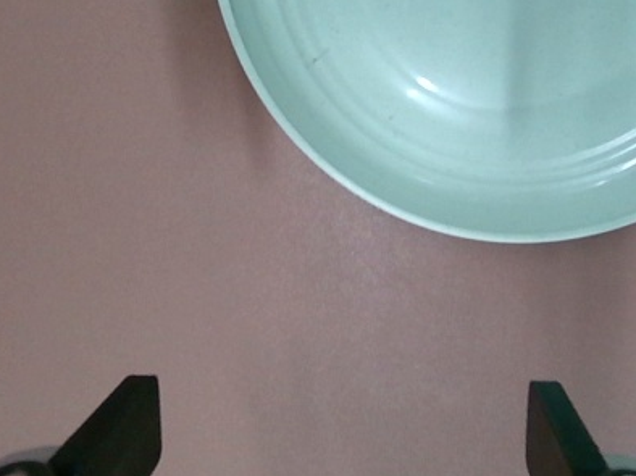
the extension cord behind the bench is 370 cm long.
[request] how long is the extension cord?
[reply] the extension cord is 370 cm long.
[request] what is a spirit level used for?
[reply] a spirit level is used to check whether a surface is perfectly horizontal or vertical.
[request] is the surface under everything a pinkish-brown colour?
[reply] yes, the surface is a pinkish-brown colour.
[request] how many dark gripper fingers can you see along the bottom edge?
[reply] there are two gripper fingers.
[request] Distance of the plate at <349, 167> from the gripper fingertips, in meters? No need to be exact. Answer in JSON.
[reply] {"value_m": 0.09}
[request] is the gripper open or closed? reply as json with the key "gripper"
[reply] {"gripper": "open"}
